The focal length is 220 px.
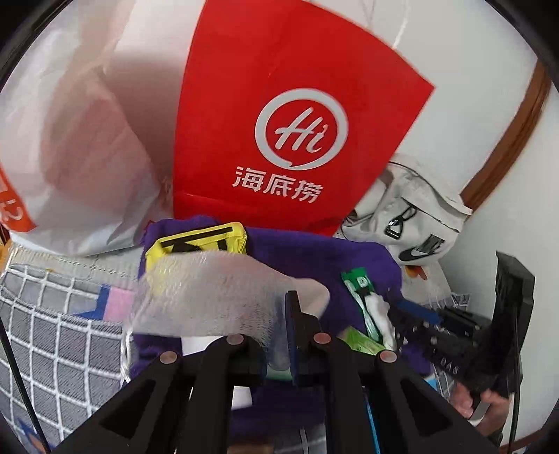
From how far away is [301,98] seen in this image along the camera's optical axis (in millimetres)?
147

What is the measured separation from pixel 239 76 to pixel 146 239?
0.17m

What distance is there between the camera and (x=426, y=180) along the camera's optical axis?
25.2cm

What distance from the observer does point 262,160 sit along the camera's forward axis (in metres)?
0.20

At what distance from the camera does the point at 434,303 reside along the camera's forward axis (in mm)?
355

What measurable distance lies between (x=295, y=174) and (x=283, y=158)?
0.02 meters

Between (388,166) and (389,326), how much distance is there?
216 mm

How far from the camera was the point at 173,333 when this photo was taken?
0.11 metres

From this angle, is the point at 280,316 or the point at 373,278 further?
the point at 373,278

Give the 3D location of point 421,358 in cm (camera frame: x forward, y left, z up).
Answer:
(21.2, -20.0, -15.9)

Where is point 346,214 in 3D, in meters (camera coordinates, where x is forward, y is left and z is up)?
(0.273, -0.094, 0.038)

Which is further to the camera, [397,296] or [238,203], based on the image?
[397,296]

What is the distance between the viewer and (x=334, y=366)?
2.45 inches

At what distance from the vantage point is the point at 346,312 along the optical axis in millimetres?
260

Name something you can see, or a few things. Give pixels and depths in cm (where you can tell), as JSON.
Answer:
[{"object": "grey grid-patterned cover", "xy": [52, 332]}, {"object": "thin white cloth", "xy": [217, 290], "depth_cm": 12.7}, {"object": "white plastic bag", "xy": [80, 140]}]

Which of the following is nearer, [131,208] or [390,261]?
[131,208]

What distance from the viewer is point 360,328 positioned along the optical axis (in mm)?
252

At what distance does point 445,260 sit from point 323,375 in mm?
725
